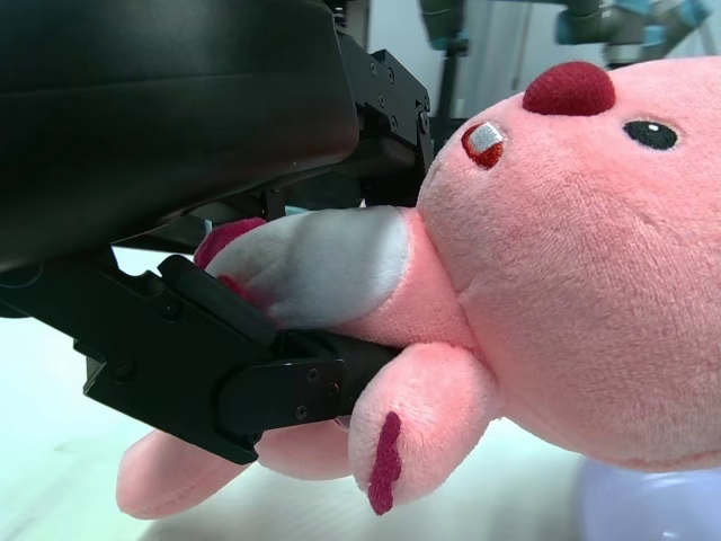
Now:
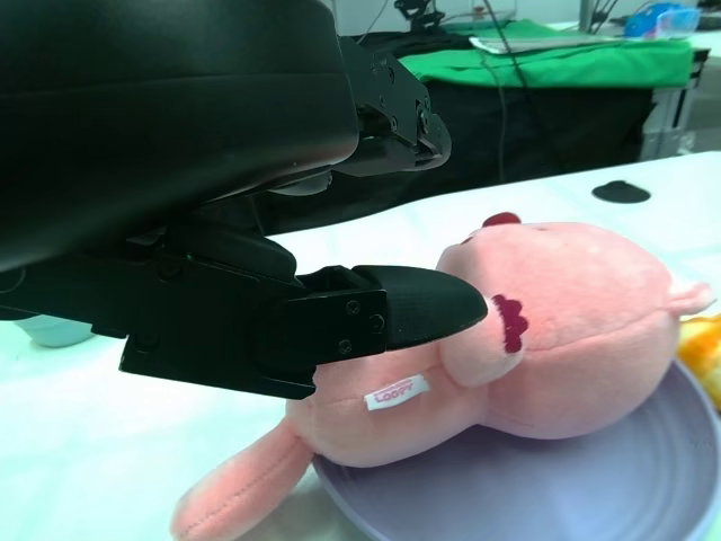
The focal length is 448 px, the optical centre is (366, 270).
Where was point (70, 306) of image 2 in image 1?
on the gripper
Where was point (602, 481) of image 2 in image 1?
out of view
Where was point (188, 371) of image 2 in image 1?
on the gripper
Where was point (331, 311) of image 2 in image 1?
on the gripper
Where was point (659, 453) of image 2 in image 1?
out of view
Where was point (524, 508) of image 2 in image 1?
out of view
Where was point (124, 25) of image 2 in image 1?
on the gripper
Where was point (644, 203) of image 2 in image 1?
out of view
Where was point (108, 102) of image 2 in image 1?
on the gripper
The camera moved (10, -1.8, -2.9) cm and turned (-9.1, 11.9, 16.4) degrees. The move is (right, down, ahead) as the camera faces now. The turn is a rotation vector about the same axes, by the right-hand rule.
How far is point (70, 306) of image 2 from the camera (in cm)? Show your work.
Same point in image 1: it moves with the camera, so can't triangulate
Depth by eye: about 7.9 cm
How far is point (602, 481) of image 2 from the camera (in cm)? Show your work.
Same point in image 1: out of view, so can't triangulate
Depth by eye: about 21.5 cm
